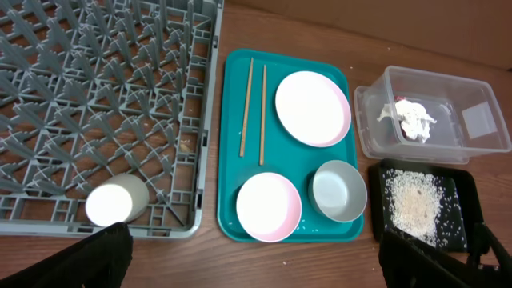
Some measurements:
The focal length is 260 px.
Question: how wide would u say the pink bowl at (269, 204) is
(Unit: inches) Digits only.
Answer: 4.6

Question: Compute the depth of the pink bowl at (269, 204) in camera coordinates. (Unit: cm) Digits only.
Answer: 47.9

